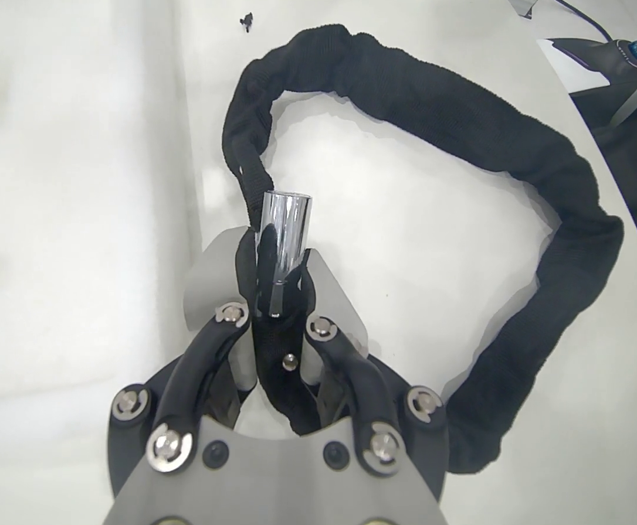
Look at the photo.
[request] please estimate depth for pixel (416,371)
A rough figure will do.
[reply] 0.14 m
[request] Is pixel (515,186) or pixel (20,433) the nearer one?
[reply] Pixel (20,433)
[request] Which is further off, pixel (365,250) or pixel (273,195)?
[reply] Pixel (365,250)
